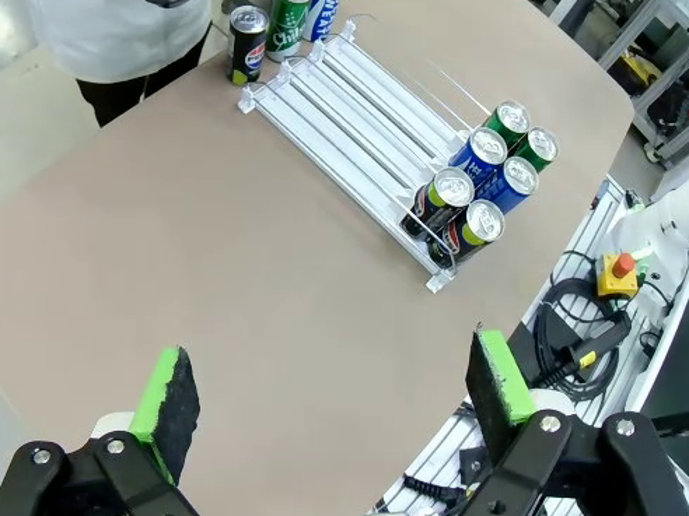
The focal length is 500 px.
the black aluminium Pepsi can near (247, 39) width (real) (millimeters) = 50
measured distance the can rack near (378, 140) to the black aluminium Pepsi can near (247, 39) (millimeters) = 241
